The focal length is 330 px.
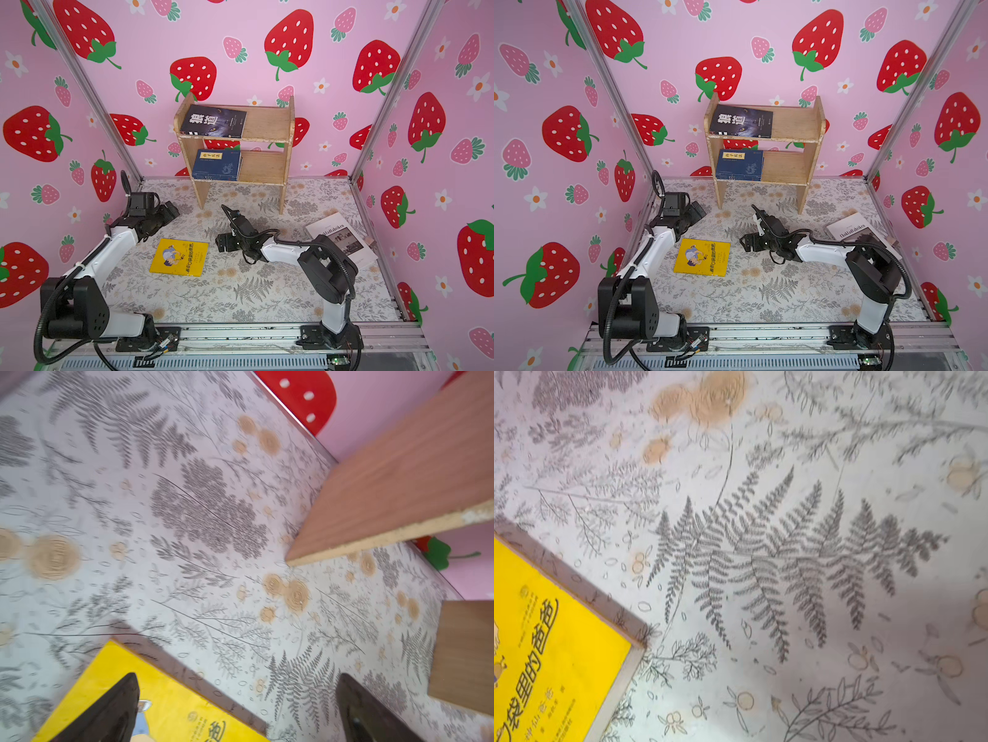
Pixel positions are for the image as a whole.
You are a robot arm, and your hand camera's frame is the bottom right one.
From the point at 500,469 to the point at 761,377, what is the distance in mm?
264

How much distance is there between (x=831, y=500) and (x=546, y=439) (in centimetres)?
26.5

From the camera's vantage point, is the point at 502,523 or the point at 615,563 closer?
the point at 615,563

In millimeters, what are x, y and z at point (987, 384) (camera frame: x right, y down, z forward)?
(115, -75, 180)

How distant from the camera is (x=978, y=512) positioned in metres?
0.161

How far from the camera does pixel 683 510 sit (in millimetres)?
215

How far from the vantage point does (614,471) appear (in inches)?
9.82

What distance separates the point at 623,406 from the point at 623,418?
1.1 centimetres

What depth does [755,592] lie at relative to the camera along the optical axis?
18.0 cm

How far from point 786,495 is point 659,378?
152 mm

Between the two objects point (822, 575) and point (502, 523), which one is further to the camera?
point (502, 523)

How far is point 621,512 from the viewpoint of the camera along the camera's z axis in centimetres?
23.3

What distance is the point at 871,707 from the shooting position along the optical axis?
146mm

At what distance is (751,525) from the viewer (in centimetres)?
19.5

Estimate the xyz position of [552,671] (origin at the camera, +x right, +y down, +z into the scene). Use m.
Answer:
(-0.117, 0.067, 0.186)

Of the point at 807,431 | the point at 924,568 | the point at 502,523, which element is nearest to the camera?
the point at 924,568

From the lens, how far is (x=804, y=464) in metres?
0.197

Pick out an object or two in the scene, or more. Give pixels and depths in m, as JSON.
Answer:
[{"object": "yellow book", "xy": [514, 647], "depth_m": 0.204}]
